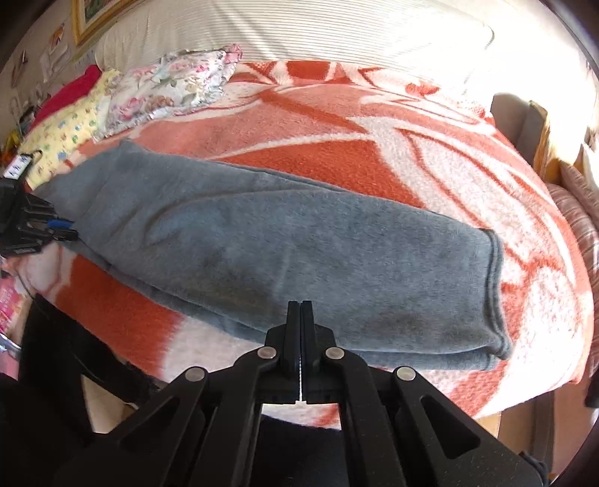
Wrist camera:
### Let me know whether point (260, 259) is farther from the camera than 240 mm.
no

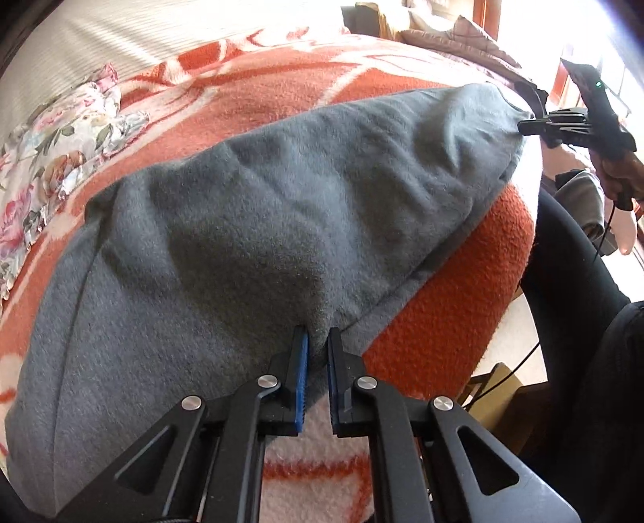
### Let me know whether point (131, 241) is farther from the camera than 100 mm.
yes

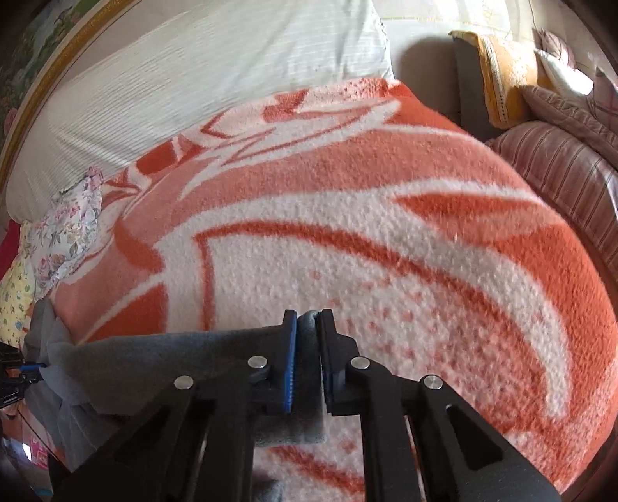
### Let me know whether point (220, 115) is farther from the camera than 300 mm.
yes

